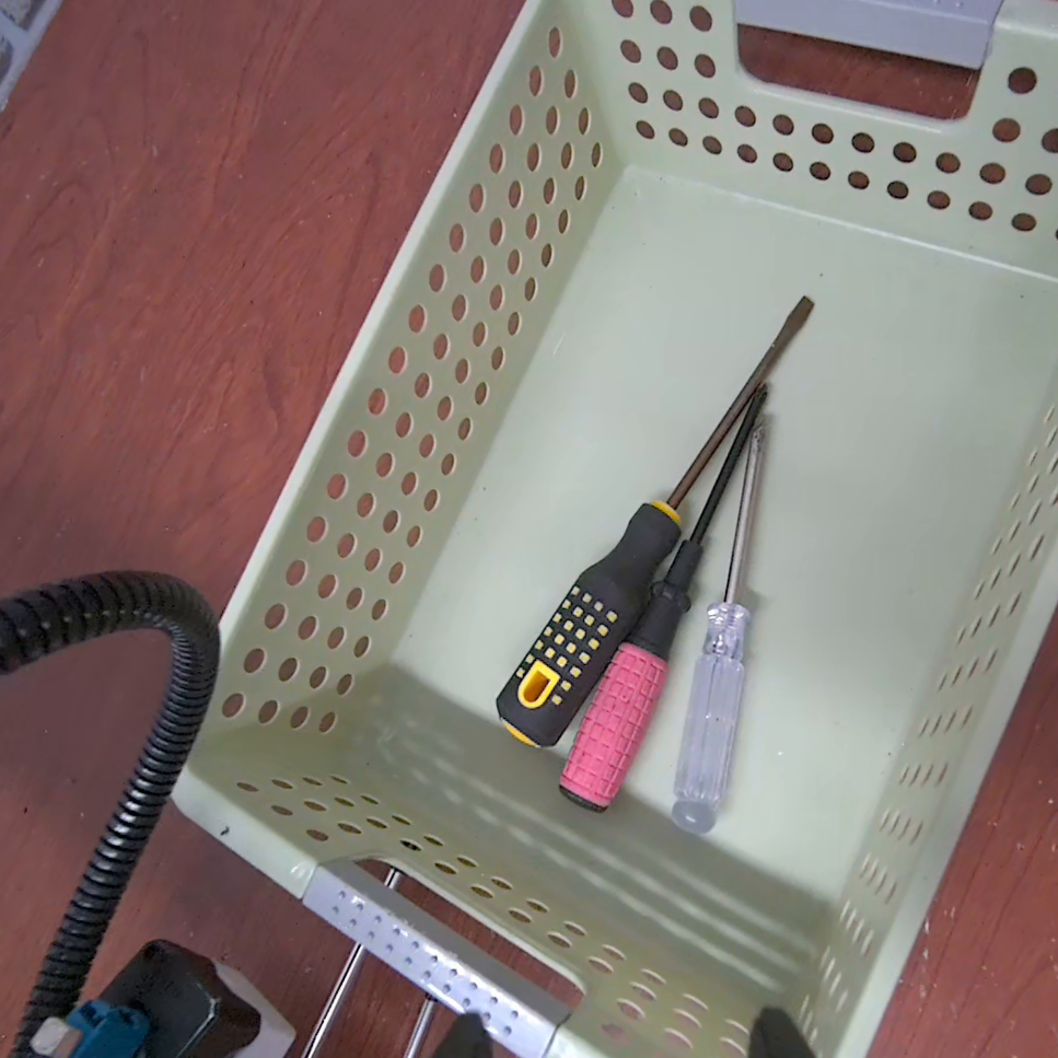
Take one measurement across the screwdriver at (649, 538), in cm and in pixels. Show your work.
Real span ≈ 19.0 cm
Edge pixels: (516, 736), (810, 299)
Apparent span = sqrt((810 - 516)^2 + (736 - 299)^2) = 527 px
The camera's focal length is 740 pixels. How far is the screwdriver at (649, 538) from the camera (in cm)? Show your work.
Depth = focal length * real span / apparent span = 740 * 19.0 / 527 = 26.7 cm
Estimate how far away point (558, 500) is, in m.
0.296
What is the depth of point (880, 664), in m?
0.257
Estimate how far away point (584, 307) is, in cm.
30.8
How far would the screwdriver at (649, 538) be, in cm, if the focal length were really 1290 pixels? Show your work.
Depth = focal length * real span / apparent span = 1290 * 19.0 / 527 = 46.5 cm
